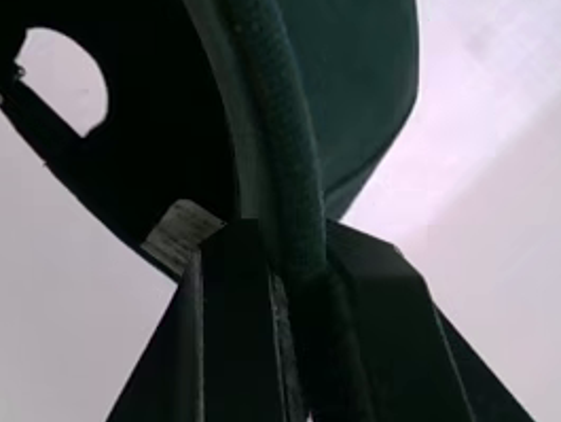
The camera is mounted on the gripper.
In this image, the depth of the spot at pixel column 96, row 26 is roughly 18.1 cm.
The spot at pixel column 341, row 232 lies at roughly 9.0 cm from the camera.
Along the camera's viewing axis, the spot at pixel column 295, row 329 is 8.6 cm out.
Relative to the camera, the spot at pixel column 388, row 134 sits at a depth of 14.7 cm.
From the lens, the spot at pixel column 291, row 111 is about 8.2 cm away.
